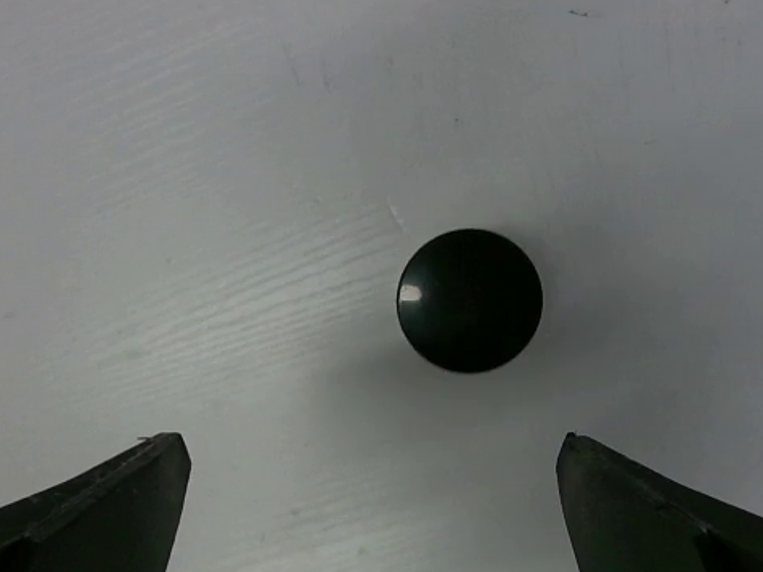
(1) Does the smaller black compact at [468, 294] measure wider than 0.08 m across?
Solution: Nope.
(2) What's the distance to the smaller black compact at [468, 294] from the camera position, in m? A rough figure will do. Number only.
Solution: 0.19
